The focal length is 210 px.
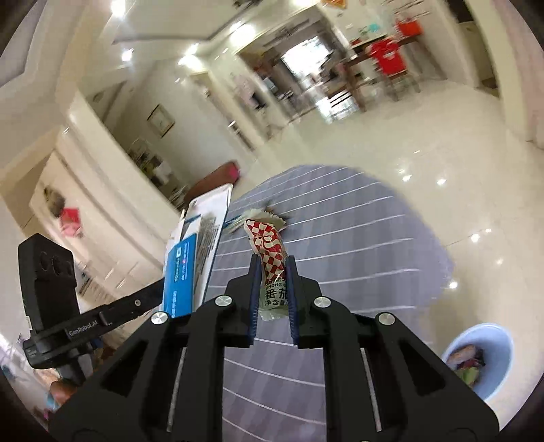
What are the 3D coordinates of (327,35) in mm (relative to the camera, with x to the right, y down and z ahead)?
(1188, -3793, 3227)

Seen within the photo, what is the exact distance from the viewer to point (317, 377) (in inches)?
4.99

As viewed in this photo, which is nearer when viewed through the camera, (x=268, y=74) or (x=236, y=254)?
(x=236, y=254)

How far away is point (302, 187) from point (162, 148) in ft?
12.406

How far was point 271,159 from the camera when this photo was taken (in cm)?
321.9

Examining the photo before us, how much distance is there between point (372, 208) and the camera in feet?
0.769

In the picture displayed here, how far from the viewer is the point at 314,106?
164.54 inches

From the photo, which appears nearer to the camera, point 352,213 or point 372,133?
point 352,213

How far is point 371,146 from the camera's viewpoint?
1.761 m

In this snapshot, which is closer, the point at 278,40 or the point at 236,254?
the point at 236,254

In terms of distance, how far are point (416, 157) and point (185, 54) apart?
4.076 m

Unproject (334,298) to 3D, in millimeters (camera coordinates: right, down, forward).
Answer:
(58, 83, 178)

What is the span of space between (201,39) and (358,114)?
321.2 cm

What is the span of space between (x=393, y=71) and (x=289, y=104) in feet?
9.307

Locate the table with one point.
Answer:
(357, 258)

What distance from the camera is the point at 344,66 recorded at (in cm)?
223.6

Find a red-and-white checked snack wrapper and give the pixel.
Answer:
(268, 252)

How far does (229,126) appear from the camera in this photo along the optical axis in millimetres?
3327

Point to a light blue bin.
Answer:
[482,359]

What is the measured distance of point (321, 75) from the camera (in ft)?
12.685
